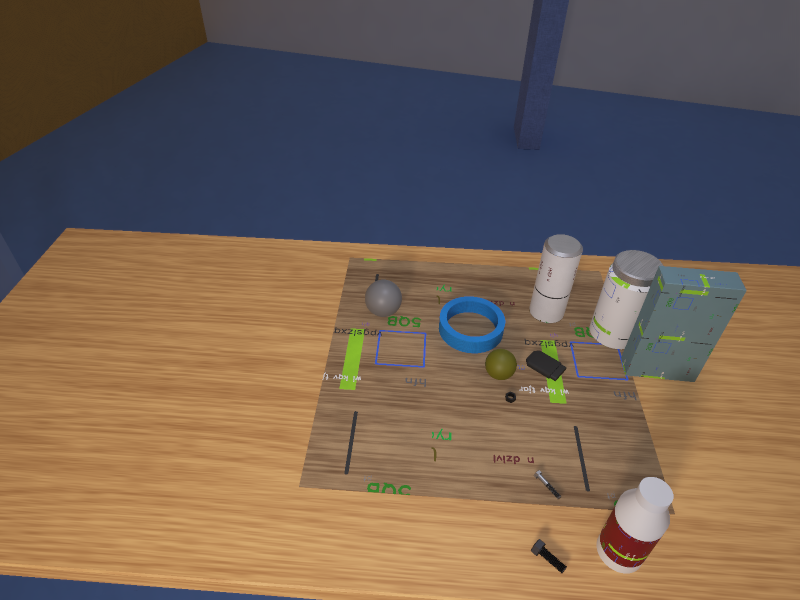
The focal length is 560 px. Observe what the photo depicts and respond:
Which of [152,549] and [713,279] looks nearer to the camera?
[152,549]

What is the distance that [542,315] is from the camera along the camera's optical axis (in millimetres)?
847

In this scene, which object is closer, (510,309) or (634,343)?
(634,343)

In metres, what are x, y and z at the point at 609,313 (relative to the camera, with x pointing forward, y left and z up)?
(0.783, -0.292, -0.019)

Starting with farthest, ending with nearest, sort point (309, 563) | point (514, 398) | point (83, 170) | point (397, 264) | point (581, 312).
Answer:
point (83, 170), point (397, 264), point (581, 312), point (514, 398), point (309, 563)

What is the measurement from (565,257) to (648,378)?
0.675ft

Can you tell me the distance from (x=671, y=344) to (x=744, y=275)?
334 mm

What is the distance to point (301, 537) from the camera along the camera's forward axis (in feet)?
1.992

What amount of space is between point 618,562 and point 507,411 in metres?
0.218

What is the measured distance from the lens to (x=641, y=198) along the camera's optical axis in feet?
9.121

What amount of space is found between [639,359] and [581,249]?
0.168m

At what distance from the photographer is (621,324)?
78.2 cm

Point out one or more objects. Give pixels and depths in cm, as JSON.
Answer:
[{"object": "bolt", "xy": [547, 555], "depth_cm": 58.6}, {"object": "can", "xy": [555, 278], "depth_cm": 79.5}]

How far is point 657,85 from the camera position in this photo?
12.028 feet

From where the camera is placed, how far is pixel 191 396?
0.746 meters

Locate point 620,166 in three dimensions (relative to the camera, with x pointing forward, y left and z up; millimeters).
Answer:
(3018, -1185, 718)

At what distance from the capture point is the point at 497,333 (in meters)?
0.807

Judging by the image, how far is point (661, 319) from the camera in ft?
2.322
